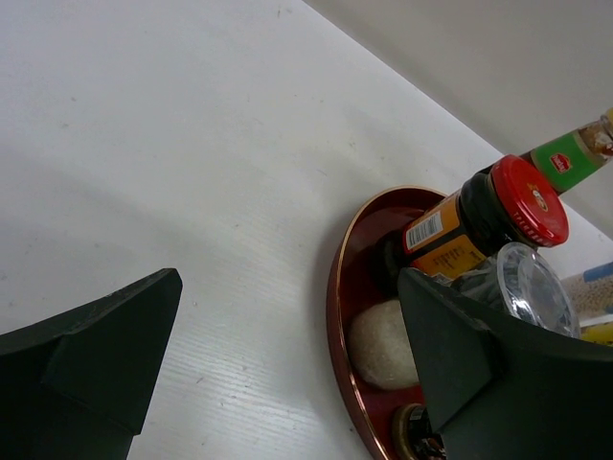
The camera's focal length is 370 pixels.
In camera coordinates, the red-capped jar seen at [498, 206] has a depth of 22.7 centimetres.
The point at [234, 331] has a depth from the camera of 24.0 centimetres.
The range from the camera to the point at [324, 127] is 38.5 centimetres.
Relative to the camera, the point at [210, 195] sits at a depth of 27.6 centimetres.
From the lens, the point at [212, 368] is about 22.3 centimetres away.
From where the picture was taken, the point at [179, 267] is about 24.0 centimetres away.
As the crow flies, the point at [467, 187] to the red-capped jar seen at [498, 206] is 3.1 centimetres.
